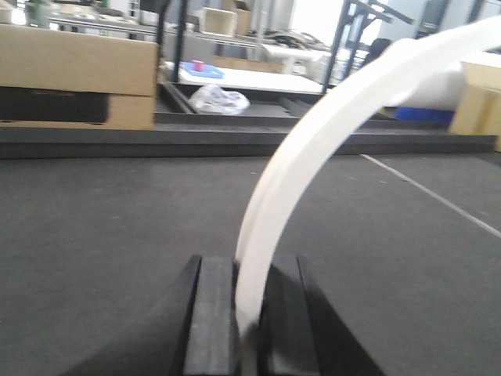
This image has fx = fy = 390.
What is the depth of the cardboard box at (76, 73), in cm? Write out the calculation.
Physical size ~ 21.7 cm
Edges: (75, 127), (78, 34)
Size in the image = sqrt((78 - 75)**2 + (127 - 34)**2) = 93 px
Distance = focal length * physical size / size in the image = 390 * 21.7 / 93 = 91.0 cm
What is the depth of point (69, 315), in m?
0.522
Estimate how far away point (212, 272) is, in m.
0.106
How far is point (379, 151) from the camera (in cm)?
139.6
